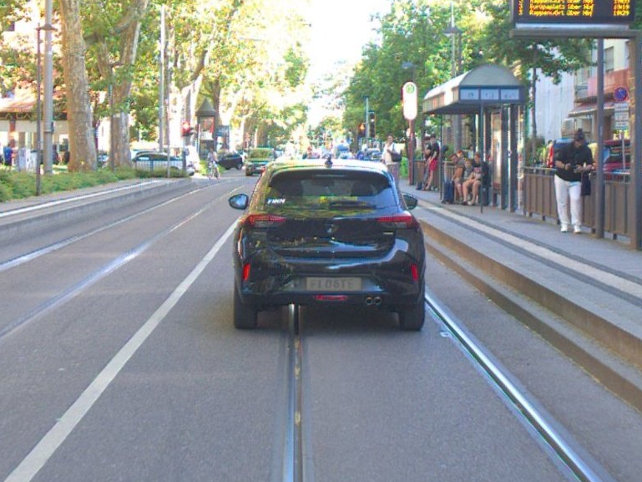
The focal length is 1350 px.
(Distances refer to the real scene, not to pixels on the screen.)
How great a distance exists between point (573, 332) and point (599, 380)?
1.49m

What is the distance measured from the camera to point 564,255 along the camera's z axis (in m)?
16.0

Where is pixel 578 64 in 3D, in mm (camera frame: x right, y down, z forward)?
(10744, -7004, 55964)

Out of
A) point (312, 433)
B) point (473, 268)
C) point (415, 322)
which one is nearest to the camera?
point (312, 433)

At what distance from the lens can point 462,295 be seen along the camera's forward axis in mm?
14705

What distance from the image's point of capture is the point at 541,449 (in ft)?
23.4

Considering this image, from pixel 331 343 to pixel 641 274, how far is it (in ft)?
13.2

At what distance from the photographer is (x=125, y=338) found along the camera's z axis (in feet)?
36.7

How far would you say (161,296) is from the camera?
14308mm

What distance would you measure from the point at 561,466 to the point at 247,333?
498 centimetres

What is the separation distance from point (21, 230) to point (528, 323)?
13.4 metres

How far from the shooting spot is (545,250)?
54.9ft

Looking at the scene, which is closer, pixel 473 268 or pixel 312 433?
pixel 312 433

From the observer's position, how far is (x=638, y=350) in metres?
9.24

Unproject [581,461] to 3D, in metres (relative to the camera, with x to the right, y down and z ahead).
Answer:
(1.35, 1.09, 7.07)

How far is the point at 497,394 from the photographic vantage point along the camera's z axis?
8.82 metres

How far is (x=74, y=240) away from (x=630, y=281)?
44.2 feet

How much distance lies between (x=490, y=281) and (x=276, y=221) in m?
4.25

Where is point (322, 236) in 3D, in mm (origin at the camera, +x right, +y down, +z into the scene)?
(12, -36, 11110)

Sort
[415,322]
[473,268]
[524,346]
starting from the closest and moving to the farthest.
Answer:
[524,346] < [415,322] < [473,268]

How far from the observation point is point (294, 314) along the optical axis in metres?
11.3

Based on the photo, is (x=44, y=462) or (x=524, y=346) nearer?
(x=44, y=462)
